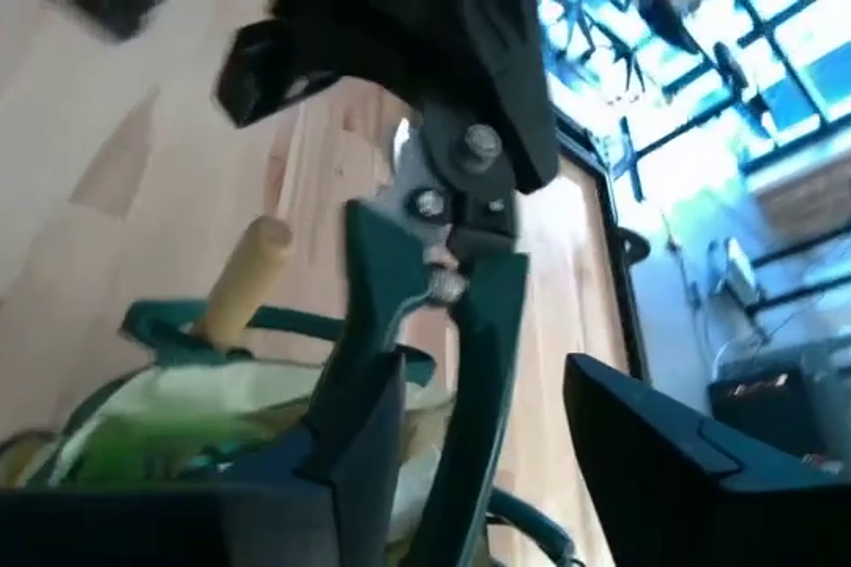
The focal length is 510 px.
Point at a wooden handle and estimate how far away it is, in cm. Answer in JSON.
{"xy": [254, 266], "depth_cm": 16.9}
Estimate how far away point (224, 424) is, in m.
0.197
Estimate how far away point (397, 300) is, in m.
0.129
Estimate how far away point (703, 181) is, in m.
4.196
